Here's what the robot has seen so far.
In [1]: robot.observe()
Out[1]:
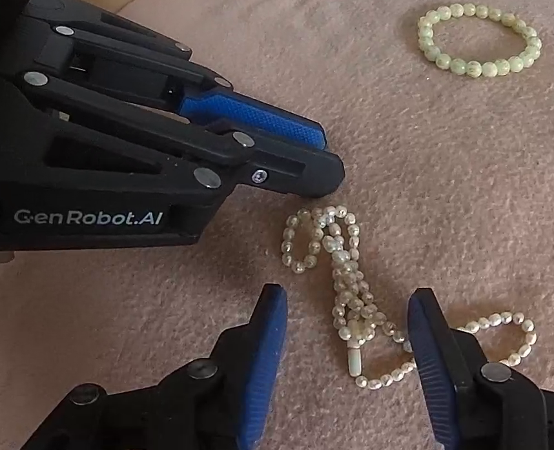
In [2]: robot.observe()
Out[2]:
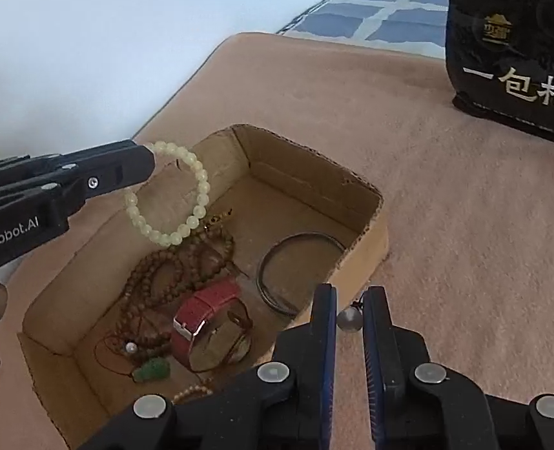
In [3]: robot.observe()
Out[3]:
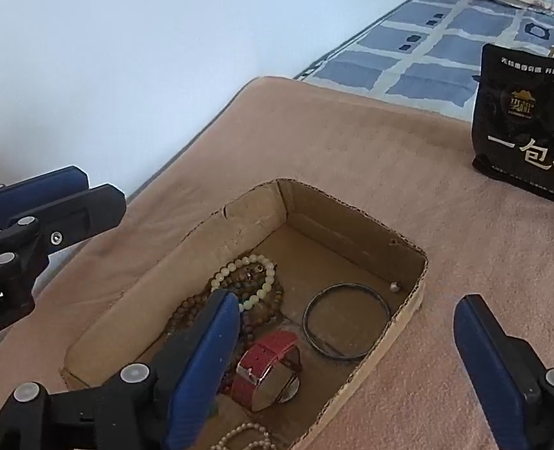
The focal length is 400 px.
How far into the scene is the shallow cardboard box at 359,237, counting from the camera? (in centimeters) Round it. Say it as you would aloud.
Thirty-three centimetres.
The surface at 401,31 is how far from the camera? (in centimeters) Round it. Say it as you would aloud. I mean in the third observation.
Seventy-two centimetres.
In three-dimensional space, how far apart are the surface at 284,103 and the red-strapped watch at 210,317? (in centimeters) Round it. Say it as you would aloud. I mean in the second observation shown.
Twenty-eight centimetres.
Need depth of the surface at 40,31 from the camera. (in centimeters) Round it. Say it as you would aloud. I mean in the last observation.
Thirty-two centimetres.
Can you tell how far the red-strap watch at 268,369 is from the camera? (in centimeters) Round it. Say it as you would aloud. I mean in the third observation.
Twenty-four centimetres.
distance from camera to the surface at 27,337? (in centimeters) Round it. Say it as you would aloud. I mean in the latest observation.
Thirty-seven centimetres.
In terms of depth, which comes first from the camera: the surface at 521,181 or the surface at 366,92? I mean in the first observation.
The surface at 521,181.
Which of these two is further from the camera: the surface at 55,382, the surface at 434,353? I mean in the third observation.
The surface at 55,382.
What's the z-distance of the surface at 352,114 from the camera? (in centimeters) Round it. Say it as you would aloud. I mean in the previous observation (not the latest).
Thirty-nine centimetres.
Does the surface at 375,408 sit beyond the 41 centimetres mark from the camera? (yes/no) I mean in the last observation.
No.
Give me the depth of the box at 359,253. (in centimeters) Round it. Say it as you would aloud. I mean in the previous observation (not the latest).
Twenty-three centimetres.
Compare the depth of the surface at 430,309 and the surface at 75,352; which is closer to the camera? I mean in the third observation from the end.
The surface at 430,309.
